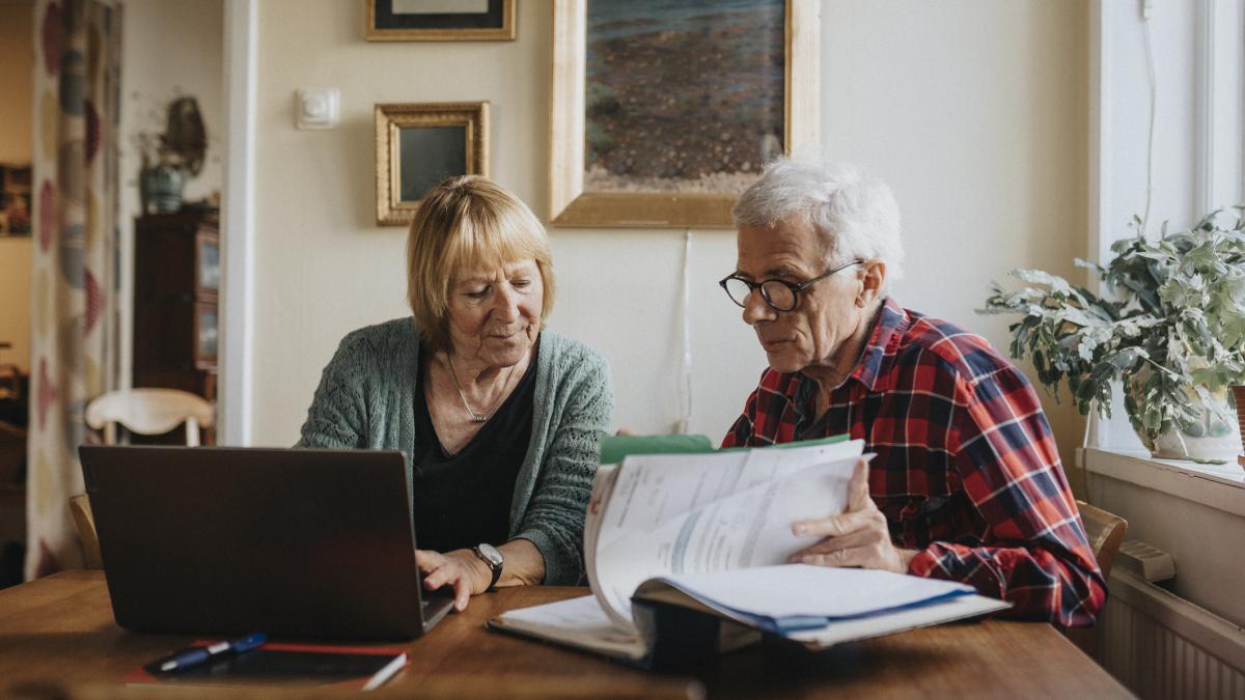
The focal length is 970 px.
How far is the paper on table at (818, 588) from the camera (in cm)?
83.9
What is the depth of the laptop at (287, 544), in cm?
91.1
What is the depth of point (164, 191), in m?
4.293
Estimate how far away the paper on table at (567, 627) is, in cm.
93.5
